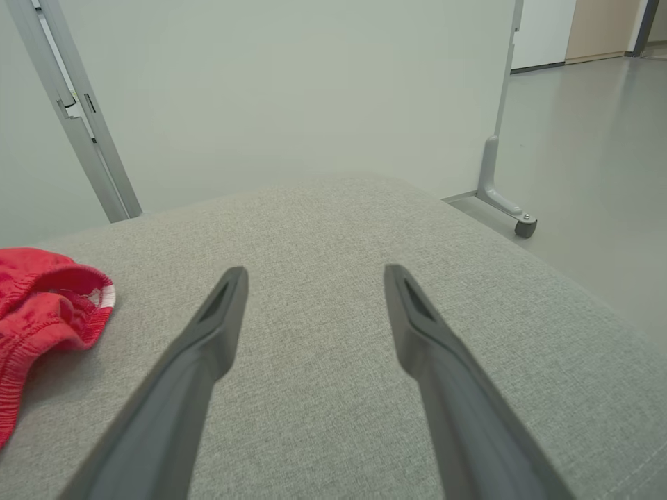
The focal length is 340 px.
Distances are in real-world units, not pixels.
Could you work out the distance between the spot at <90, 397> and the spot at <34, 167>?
about 0.578 metres
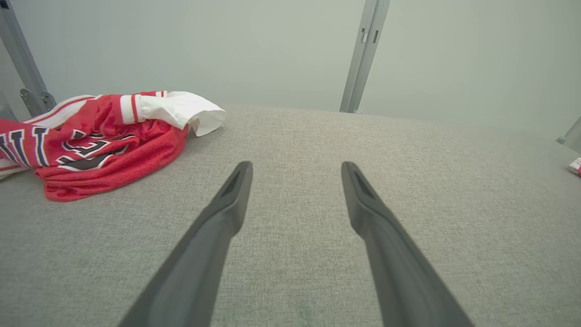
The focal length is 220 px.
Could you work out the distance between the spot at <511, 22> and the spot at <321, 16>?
about 0.547 metres
